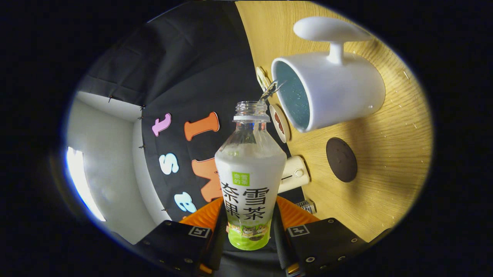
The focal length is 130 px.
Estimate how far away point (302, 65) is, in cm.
7.4
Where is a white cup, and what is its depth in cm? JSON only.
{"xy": [331, 93], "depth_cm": 7.5}
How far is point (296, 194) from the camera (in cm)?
70.0
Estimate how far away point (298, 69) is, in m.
0.074
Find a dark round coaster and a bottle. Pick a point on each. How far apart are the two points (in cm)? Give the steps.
Dark round coaster: at (341, 158), depth ~ 22.2 cm
Bottle: at (250, 156), depth ~ 8.5 cm
Offset in the image plane ~ 20.1 cm
Depth offset = 22.2 - 8.5 = 13.7 cm
Straight-line distance = sqrt(offset in the image plane**2 + depth offset**2) = sqrt(20.1**2 + 13.7**2) = 24.3 cm
